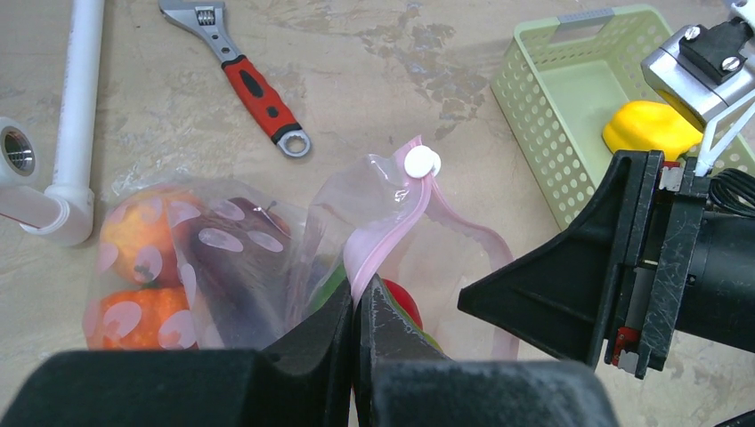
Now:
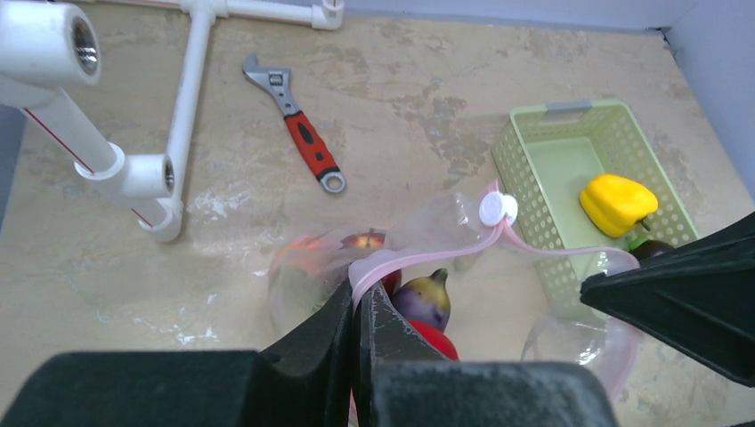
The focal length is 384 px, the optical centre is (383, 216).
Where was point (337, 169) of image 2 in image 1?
[298, 126]
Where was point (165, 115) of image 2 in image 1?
[58, 76]
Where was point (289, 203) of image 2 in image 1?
[240, 176]
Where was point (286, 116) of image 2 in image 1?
[224, 64]
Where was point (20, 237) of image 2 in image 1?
out of view
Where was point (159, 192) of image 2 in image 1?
[5, 179]
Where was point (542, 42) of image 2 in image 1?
out of view
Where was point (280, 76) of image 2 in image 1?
[211, 13]
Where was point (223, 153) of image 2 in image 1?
[144, 120]
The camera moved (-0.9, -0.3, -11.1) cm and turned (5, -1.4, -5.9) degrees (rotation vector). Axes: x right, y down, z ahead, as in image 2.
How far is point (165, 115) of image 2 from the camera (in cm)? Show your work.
Match in image 1: (58, 76)
Lens distortion: small
Without the rotation = (58, 76) rotated by (-5, 1.4, 5.9) degrees = (97, 85)
Parallax in x = 97 - 165 = -68 px
Pixels from centre = 97 - 383 = -286 px
Depth = (focal length · move right - pixels from centre · move ahead) / parallax = (384 · (-0.9) - (-286) · (-11.1)) / (-68) = (-345.6 - 3174.6) / (-68) = -3520.2 / (-68) = 51.8 cm
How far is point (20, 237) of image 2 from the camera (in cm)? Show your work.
Match in image 1: out of view, so can't triangulate
Depth by eye ≈ 42.0 cm
